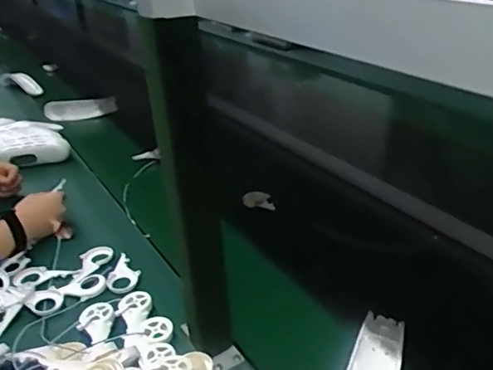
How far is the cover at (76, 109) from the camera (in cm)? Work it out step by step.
Endpoints: (43, 112), (117, 107)
Actual size ≈ 20.2 cm
Size in the image = √((117 − 43)² + (112 − 107)²) = 74 px
Focal length ≈ 510 px
Depth = focal length × actual size / size in the image = 510 × 20.2 / 74 = 139.2 cm
